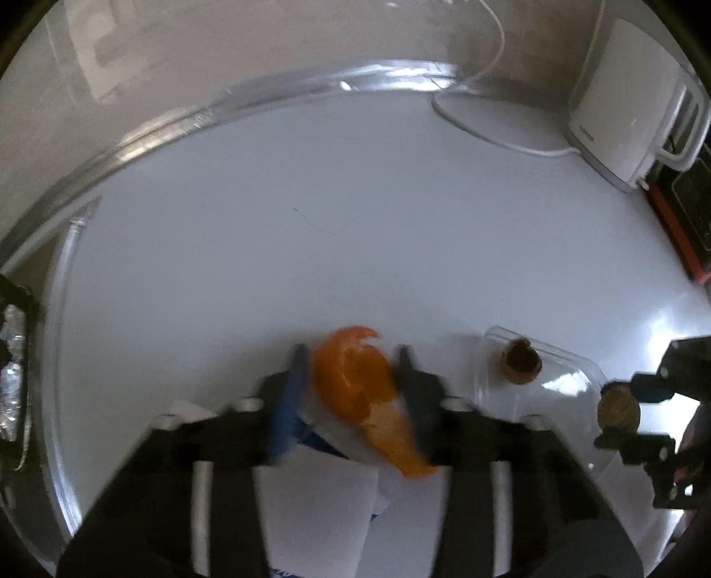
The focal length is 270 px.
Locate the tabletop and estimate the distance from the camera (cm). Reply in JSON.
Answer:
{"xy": [311, 214], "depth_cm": 17.6}

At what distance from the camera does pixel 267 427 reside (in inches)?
2.79

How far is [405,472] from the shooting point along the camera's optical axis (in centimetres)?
9.7

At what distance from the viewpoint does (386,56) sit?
0.234m

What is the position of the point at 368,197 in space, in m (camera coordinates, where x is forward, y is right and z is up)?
(0.183, 0.012, 0.064)

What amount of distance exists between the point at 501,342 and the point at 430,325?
4.4 cm

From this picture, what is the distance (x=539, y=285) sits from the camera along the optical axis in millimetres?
152

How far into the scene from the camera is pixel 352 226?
0.171m

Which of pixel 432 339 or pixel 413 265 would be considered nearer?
pixel 432 339

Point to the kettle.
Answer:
(622, 102)

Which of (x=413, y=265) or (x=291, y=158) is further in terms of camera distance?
(x=291, y=158)

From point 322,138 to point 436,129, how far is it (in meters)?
0.114

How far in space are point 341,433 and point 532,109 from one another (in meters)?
0.498

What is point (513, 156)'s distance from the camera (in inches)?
8.63

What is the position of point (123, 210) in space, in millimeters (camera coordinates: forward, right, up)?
(188, -220, 77)

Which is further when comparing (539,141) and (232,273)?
(539,141)

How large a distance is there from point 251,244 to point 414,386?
130mm

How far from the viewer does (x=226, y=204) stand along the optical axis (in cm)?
18.2

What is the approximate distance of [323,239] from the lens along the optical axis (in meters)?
0.166

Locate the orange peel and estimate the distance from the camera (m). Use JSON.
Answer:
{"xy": [356, 391], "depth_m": 0.104}
